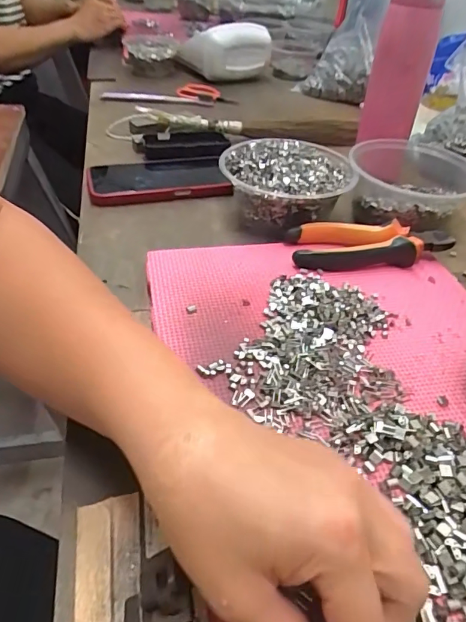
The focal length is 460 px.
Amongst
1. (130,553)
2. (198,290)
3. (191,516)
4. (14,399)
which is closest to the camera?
(191,516)

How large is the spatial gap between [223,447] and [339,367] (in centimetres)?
15.5

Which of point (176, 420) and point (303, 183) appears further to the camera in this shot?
point (303, 183)

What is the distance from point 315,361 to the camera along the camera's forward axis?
313mm

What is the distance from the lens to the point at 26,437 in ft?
2.86

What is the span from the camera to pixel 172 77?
884 millimetres

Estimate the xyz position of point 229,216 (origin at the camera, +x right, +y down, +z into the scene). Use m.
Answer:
(-0.004, -0.102, 0.496)

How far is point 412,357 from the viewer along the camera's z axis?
0.34 m

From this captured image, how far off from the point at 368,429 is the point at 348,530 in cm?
12.4

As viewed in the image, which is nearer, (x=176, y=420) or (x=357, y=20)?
(x=176, y=420)

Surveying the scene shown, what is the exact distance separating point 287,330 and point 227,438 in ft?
0.54

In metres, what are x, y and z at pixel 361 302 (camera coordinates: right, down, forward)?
(0.101, -0.006, 0.362)

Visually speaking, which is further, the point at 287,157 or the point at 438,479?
the point at 287,157

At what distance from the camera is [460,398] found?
0.31 metres

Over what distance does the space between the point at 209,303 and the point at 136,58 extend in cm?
68.8

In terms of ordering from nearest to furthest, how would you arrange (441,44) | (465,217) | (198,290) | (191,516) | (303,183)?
(191,516), (198,290), (303,183), (465,217), (441,44)

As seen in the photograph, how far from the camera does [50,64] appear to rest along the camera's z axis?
134.8 cm

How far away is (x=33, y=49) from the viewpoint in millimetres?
905

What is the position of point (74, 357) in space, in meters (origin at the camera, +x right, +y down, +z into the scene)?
(-0.078, 0.023, 0.226)

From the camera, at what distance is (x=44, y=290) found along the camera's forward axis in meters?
0.24

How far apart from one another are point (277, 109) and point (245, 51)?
120 millimetres

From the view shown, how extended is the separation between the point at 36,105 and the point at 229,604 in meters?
1.12

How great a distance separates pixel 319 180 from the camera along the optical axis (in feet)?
1.43
